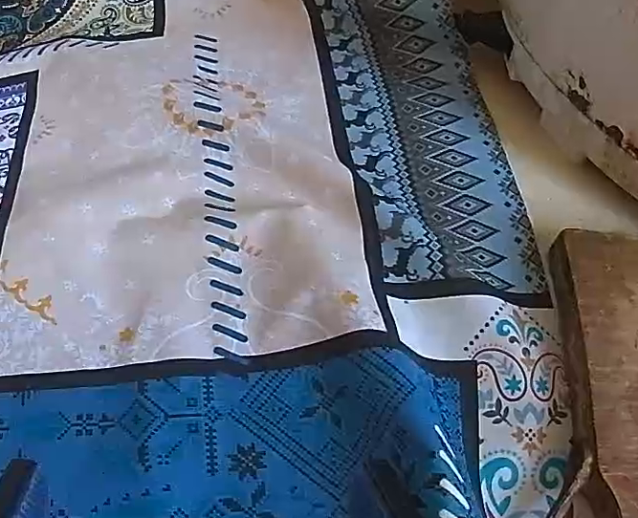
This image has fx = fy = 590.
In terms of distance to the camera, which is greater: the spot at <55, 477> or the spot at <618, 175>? the spot at <618, 175>
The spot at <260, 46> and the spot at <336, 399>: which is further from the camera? the spot at <260, 46>
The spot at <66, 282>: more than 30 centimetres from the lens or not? no
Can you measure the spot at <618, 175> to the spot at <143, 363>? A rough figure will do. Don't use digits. twenty-three centimetres
